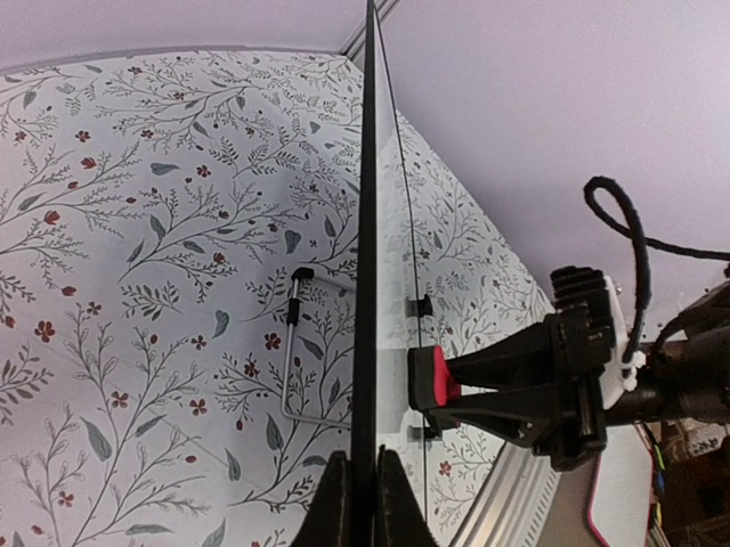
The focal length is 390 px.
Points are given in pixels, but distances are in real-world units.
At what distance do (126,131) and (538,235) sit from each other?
2.371 feet

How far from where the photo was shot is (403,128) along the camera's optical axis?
2.377ft

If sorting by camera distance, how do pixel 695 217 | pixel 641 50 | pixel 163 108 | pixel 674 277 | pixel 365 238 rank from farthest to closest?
pixel 674 277, pixel 695 217, pixel 641 50, pixel 163 108, pixel 365 238

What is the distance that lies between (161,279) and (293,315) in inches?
5.02

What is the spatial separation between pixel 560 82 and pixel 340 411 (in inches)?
25.93

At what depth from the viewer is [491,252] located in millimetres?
669

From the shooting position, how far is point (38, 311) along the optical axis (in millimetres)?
225

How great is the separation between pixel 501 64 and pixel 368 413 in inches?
29.52

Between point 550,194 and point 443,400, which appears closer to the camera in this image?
point 443,400

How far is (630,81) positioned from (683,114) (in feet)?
0.37

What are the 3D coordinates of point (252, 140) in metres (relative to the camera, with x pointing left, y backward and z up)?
(0.137, -0.459, 0.161)

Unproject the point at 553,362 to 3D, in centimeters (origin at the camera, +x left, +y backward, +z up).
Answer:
(-11.1, -20.2, -5.5)

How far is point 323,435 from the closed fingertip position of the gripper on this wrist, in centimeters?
24.6

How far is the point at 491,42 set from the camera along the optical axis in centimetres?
63.7

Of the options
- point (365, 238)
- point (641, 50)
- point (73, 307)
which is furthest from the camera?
point (641, 50)

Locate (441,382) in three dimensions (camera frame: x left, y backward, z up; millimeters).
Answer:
(-47, -220, -67)

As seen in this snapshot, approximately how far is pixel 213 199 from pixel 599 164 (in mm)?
644

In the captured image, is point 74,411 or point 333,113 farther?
point 333,113

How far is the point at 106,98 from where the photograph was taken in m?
0.35

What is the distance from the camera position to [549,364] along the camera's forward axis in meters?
0.21

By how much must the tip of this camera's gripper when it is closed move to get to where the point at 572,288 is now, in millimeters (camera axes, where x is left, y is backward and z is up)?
(-89, -55, 43)

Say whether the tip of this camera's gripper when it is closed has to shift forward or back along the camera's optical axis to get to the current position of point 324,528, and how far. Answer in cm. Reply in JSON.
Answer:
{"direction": "back", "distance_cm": 3.4}

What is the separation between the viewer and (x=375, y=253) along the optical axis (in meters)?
0.12

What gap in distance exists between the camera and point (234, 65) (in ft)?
1.71

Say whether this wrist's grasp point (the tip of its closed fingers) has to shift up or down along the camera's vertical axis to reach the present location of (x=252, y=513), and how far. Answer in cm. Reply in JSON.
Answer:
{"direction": "down", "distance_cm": 13.5}

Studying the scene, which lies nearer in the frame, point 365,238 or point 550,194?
point 365,238

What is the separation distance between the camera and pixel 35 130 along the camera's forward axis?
0.928 feet
